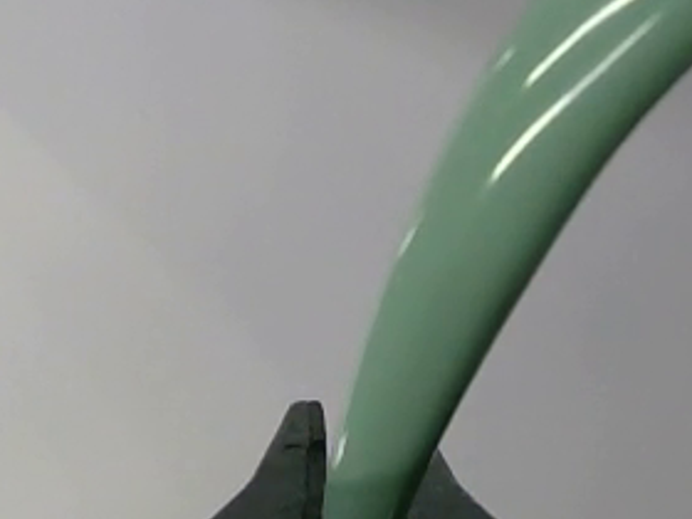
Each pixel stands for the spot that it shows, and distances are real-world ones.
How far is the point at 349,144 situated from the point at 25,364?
26.2cm

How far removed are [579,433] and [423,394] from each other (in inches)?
18.84

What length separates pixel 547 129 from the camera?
0.065 metres

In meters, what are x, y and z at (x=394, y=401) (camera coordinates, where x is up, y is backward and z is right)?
(-0.013, -0.085, 0.004)

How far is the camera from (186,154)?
599 mm

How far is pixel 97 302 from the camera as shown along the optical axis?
2.038 feet

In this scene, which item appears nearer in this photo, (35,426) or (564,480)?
(564,480)

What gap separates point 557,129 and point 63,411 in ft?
2.005

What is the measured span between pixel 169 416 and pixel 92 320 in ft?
0.261

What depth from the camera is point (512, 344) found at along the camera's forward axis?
54.6 cm

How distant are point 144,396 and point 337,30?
0.256m

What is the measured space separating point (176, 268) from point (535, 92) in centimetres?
55.2

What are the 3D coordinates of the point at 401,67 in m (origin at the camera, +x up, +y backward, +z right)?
(0.109, -0.558, 0.032)

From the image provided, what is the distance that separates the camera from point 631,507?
1.740ft

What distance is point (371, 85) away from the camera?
1.848 ft

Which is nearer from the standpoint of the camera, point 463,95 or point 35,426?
point 463,95

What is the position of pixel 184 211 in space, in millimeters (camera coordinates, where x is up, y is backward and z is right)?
(29, -602, -99)

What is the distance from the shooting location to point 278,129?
1.907ft

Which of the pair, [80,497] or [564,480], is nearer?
[564,480]

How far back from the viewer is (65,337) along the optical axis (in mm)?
629

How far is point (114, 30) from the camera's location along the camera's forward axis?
0.610 meters
